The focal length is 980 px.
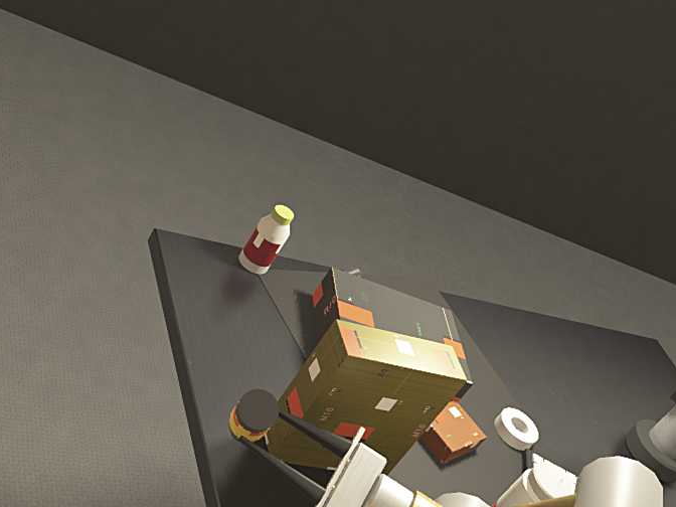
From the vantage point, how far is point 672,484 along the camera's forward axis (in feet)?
5.243

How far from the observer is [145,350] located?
99.64 inches

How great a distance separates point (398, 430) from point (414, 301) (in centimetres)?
33.7

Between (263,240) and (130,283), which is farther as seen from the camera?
(130,283)

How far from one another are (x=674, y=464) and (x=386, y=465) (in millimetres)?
591

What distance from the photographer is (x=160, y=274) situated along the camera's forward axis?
1.357 metres

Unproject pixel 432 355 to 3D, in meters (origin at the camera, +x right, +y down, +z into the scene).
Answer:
(0.111, 0.121, 1.161)

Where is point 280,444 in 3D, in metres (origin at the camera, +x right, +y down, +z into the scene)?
(-0.069, 0.227, 1.161)

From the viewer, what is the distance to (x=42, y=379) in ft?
7.485

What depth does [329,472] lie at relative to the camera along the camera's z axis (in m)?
1.213

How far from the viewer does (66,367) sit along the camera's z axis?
2.348 meters

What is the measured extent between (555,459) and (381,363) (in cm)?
50.8

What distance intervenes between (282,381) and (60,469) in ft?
3.357

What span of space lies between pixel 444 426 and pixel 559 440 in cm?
27.0

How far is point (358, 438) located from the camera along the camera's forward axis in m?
1.094

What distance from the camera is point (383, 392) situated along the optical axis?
3.729 feet

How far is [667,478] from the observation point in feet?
5.185

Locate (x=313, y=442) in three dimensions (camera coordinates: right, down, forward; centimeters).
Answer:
(-3.0, 22.6, 116.8)

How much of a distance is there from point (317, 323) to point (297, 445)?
0.955ft
